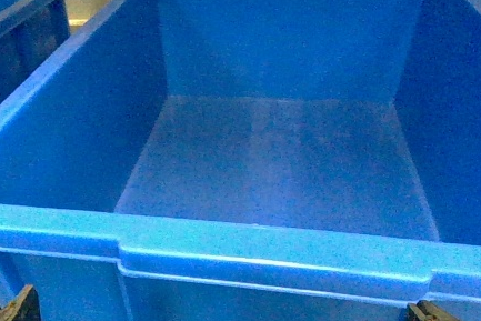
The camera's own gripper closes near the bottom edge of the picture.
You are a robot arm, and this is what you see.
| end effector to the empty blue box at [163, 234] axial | 69 millimetres |
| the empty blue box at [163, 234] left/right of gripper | left |
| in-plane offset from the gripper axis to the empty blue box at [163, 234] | left by 16 millimetres, then down by 24 millimetres |
